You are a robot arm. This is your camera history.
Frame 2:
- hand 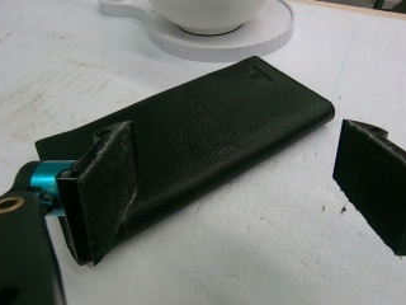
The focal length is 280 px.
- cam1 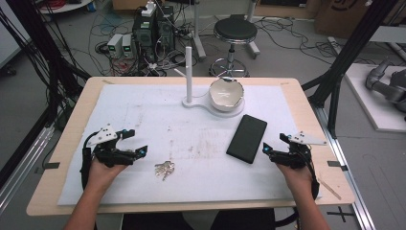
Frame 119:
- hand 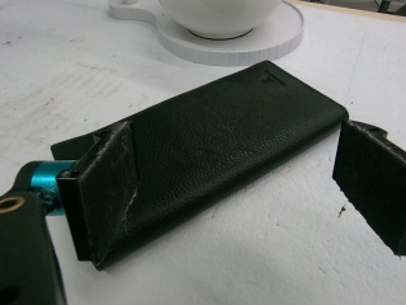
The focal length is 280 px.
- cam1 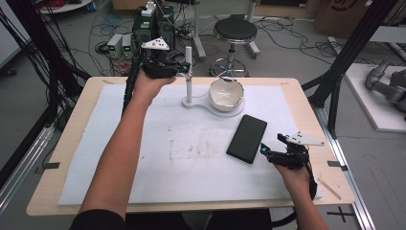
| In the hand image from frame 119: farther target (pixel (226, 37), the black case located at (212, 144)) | Pixel (226, 37). |
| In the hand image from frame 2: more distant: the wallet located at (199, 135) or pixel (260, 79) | Pixel (260, 79). |
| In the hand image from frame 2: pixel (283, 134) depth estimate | 18 cm. |
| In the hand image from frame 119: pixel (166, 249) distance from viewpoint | 15 cm. |
